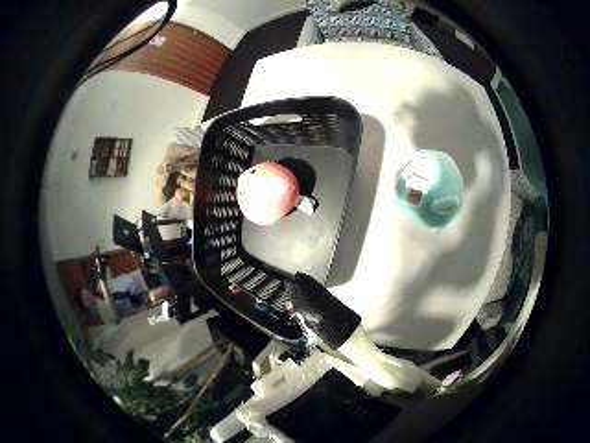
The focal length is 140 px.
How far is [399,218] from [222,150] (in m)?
0.401

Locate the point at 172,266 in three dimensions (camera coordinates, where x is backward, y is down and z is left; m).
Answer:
(-0.698, 0.317, 0.780)

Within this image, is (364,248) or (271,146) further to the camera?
(271,146)

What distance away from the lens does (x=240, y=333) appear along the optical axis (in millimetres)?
1119

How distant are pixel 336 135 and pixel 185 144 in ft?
3.305

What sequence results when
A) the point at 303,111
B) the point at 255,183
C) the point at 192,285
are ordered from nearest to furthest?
1. the point at 303,111
2. the point at 255,183
3. the point at 192,285

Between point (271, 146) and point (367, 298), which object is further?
point (271, 146)

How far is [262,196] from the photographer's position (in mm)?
225

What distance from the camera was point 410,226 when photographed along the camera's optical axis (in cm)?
21.0

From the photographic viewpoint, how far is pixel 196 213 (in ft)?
0.876

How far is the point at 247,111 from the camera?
0.616 feet

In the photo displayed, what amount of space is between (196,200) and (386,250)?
0.400 meters

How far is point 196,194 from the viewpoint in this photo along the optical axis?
0.258 m

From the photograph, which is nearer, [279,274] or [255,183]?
[255,183]

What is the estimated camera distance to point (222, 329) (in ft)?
3.569

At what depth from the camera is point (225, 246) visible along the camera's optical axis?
361 mm

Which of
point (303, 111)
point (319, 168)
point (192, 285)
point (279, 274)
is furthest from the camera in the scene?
point (192, 285)

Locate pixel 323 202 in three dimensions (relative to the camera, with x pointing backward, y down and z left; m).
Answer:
(-0.278, -0.033, -0.064)

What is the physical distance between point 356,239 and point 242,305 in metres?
0.267

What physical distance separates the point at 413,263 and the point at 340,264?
0.503 ft

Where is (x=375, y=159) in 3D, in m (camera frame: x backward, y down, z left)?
(-0.230, -0.112, -0.159)

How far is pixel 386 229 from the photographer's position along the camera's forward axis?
0.762 feet

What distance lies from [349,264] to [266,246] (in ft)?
0.669
